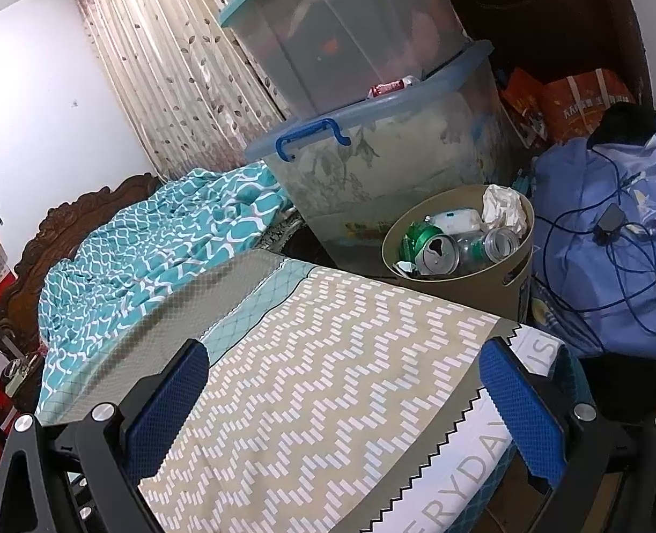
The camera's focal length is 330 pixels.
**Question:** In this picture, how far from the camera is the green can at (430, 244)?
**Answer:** 396mm

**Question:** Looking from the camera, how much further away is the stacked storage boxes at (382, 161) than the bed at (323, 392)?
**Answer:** 236mm

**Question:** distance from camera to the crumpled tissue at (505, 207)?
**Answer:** 391mm

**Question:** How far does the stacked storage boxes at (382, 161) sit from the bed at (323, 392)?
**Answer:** 384mm

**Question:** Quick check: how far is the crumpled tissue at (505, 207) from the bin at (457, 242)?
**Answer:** 86mm

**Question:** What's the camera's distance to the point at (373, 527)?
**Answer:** 166mm

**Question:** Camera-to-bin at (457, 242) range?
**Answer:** 401mm

